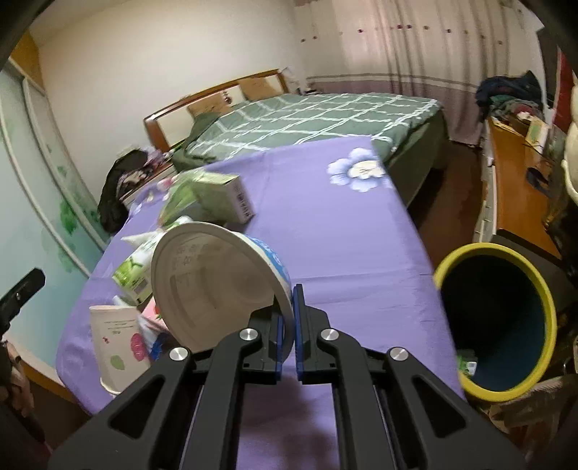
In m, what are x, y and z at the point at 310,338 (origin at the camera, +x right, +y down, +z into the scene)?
(0.009, 0.039, 0.079)

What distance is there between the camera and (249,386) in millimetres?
157

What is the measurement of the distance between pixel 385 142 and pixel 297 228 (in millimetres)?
752

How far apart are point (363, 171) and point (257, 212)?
192 millimetres

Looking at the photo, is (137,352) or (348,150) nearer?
(137,352)

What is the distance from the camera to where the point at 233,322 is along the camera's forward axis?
14.0cm

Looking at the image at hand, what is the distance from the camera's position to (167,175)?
1773 millimetres

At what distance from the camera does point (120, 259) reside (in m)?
0.360

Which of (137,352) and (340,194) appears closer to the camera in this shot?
(137,352)

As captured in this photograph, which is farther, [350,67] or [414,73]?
[350,67]

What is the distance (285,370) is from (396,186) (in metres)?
0.907

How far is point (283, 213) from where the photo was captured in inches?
12.82

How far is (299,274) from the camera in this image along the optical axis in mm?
237

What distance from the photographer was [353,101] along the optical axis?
5.370 ft

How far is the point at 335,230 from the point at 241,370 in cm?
23.0

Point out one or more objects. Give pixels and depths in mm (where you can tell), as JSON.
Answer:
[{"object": "yellow-rimmed bin", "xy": [506, 318]}, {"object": "white bowl", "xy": [217, 282], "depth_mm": 145}]

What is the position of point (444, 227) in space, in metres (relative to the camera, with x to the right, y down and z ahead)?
(1.019, -0.055, 1.174)

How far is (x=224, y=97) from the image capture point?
6.972 feet
